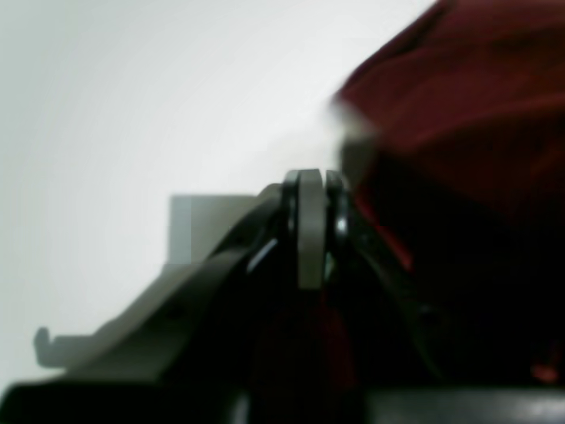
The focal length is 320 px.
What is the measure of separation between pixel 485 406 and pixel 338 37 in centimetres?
17.9

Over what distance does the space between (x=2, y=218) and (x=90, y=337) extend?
7.2 cm

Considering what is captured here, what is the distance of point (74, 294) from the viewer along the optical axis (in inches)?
5.97

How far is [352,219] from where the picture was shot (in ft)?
0.31

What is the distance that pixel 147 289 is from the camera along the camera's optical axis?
0.492ft

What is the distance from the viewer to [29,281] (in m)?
0.15

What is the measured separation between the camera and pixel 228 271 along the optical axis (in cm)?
7.5

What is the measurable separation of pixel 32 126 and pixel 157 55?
71 millimetres

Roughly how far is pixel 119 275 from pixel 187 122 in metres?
0.08

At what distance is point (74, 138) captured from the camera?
167 mm

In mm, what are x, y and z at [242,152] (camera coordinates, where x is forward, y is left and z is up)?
(161, 19, 29)

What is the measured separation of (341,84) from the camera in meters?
0.17

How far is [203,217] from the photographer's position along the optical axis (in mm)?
155

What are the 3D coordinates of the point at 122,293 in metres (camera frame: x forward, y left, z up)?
(0.150, 0.072, -0.037)

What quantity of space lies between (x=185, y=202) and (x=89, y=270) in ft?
0.17

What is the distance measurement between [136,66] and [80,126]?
4.2 centimetres

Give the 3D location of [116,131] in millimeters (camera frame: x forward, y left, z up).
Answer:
(167, 82, 40)

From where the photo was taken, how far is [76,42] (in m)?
0.18
